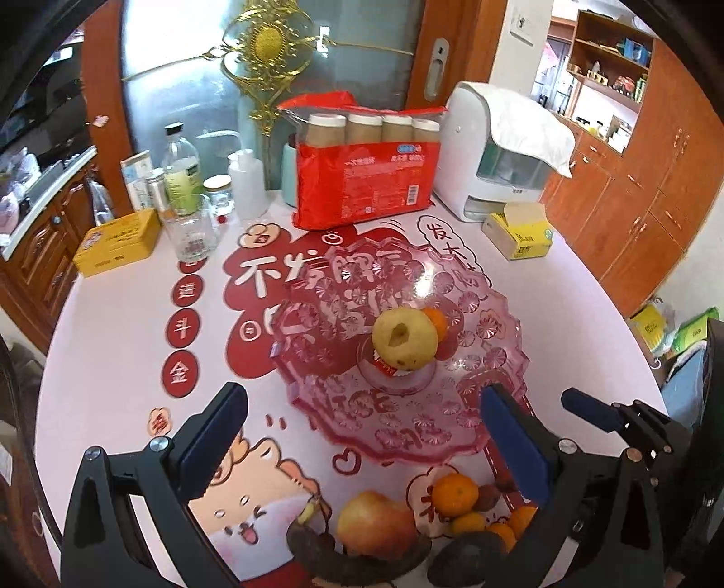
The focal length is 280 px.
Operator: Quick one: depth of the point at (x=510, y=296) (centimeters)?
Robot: 42.5 cm
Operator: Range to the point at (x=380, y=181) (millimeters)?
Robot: 441 mm
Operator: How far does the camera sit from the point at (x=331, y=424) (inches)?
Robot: 8.2 in
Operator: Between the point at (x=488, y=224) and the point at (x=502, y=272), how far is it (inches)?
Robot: 4.7 in
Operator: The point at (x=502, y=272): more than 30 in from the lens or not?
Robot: no
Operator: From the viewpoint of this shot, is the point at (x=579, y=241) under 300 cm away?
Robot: yes
